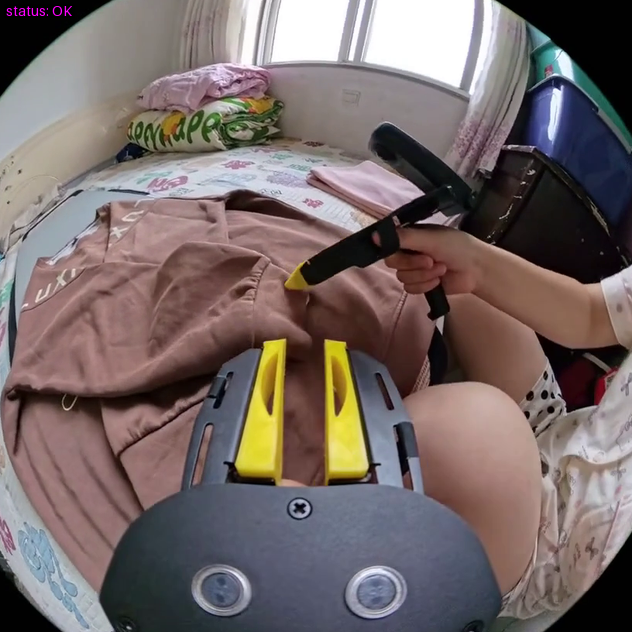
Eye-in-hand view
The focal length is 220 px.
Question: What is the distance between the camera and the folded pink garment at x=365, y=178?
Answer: 80.0 centimetres

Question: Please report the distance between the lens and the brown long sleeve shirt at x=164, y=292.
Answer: 29.7 centimetres

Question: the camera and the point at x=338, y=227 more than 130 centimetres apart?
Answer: Nope

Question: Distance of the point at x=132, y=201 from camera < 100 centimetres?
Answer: Yep

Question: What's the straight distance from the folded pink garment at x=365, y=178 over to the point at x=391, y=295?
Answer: 67.3 centimetres

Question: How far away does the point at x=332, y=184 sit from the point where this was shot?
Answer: 74.0 centimetres

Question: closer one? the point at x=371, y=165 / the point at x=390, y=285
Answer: The point at x=390, y=285

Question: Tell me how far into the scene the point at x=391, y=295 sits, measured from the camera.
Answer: 39.2 centimetres

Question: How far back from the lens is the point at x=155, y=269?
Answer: 34.8 centimetres

